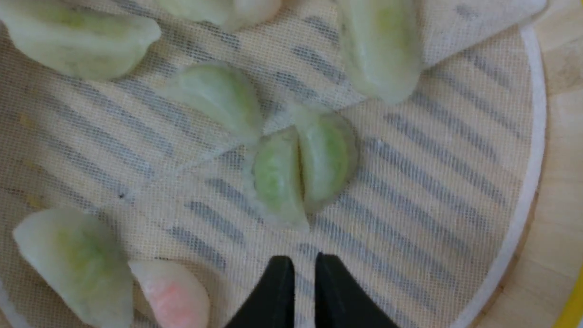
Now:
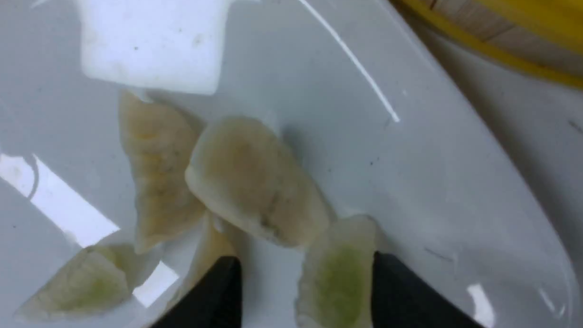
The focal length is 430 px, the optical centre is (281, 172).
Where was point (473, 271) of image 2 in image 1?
on the gripper
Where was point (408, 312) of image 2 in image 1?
on the gripper
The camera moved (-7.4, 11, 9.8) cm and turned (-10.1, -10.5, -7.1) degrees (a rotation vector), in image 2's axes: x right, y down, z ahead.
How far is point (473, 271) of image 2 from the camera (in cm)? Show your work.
In image 1: it moves with the camera, so can't triangulate
Estimated depth ≈ 11.4 cm
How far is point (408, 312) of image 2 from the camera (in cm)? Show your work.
In image 1: it moves with the camera, so can't triangulate
Estimated depth ≈ 9.5 cm
